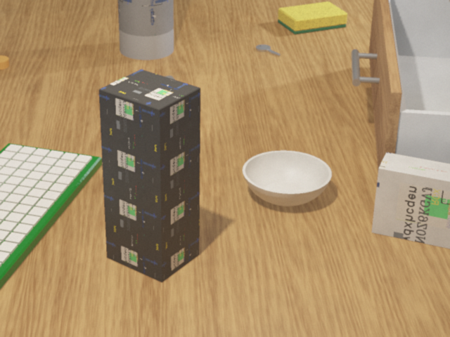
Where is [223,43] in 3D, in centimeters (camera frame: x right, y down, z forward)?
(-0.2, -20.8, 160.4)

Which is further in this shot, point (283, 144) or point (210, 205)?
point (283, 144)

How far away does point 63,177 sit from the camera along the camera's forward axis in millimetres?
1161

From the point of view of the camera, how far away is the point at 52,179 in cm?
115.7

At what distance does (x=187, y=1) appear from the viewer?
1791 mm

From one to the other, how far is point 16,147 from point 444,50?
2.261 ft

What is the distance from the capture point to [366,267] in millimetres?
1036

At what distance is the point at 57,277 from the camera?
1.009 m

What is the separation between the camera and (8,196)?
1.125 meters

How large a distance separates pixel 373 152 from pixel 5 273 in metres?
0.524

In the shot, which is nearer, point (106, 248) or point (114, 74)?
point (106, 248)

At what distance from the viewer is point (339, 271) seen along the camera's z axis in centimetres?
102.9

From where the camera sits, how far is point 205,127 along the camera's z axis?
132.7 cm

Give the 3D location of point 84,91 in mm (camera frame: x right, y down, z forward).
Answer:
(-208, -114, 1424)

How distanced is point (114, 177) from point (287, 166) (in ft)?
0.940

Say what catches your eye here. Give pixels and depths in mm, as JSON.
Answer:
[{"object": "box", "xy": [151, 172], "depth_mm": 948}, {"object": "key", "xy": [266, 49], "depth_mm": 1577}]

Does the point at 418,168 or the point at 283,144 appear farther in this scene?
the point at 283,144

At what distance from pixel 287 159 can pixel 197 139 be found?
0.243 m
